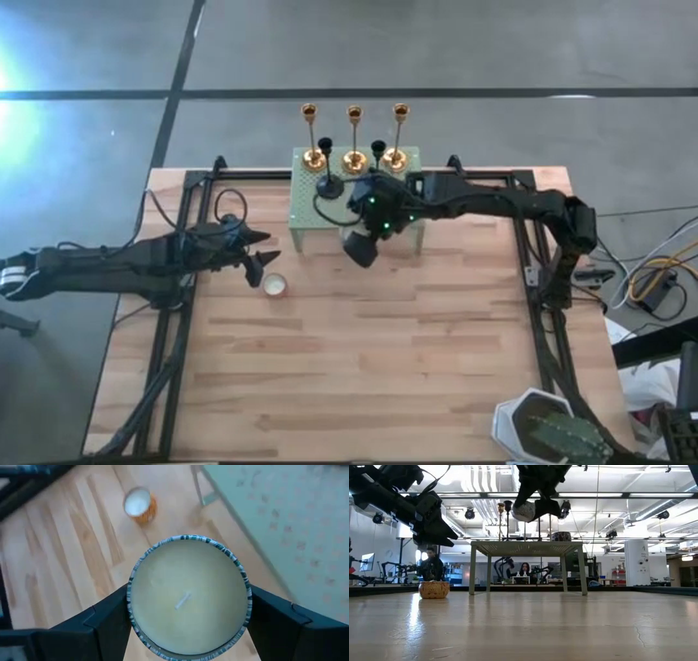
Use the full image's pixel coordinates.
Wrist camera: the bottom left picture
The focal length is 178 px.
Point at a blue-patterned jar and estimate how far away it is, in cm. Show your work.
Pixel: (188, 601)
Opposite edges: (127, 597), (251, 597)
Size in pixels = 251 − 127 = 124 px
Real size ≈ 5.8 cm
Distance from the camera = focal length × real size ÷ size in pixels = 178 × 5.8 ÷ 124 = 8.3 cm
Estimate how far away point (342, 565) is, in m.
0.127
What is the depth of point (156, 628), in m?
0.087
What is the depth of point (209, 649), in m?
0.084
